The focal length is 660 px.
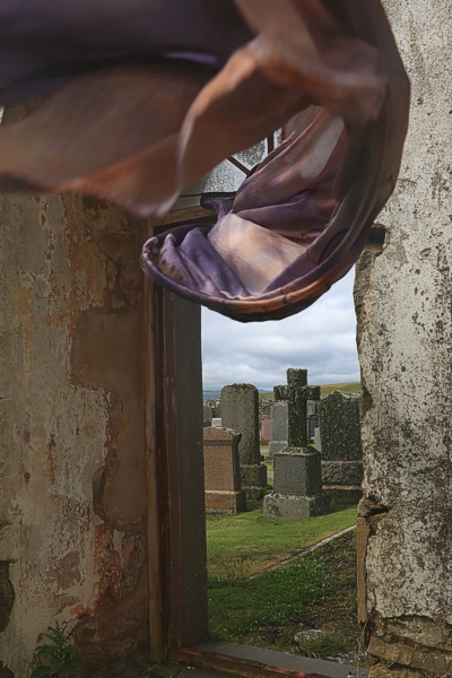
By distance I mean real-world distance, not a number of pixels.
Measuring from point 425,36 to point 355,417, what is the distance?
7.66 m

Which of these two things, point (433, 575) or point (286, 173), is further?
point (433, 575)

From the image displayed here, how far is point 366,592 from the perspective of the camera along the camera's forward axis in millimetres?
2422

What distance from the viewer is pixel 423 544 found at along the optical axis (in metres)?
2.34

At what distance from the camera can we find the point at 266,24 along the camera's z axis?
21.4 inches

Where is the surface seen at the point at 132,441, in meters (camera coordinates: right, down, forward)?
(-0.50, 0.55, 3.52)

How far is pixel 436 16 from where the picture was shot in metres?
2.44

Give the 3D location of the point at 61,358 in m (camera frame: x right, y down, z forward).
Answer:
(-0.80, 0.10, 3.19)

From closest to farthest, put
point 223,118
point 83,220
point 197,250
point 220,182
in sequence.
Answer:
1. point 223,118
2. point 197,250
3. point 220,182
4. point 83,220

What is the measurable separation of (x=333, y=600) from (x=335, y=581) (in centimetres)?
47

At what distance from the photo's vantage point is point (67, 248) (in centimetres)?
328

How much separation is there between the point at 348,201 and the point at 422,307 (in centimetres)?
174

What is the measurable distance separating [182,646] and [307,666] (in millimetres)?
678

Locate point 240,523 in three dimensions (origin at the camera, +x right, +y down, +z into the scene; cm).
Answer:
(18, 236, 838)

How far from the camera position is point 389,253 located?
2.51 m

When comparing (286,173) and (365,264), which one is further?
(365,264)

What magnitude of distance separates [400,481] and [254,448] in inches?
326

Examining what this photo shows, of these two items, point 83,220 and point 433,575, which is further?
point 83,220

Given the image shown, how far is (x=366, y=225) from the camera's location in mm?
785

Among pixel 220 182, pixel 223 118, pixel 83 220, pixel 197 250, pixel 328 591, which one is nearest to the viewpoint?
pixel 223 118

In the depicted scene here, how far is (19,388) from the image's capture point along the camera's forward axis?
299cm

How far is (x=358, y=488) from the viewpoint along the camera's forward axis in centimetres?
938

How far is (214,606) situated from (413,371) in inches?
125
